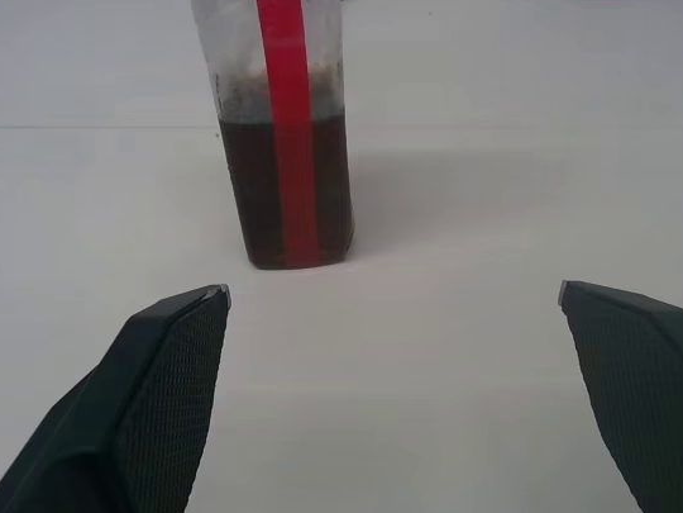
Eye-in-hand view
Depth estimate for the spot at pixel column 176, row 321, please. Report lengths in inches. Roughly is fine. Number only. 3
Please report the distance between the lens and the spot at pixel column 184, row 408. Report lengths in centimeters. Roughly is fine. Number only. 8
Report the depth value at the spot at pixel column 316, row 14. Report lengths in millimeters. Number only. 151
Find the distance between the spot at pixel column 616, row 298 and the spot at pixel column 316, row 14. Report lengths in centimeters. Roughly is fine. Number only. 12
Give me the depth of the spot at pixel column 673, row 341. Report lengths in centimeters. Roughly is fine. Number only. 7
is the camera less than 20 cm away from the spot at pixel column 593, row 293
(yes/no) Yes.
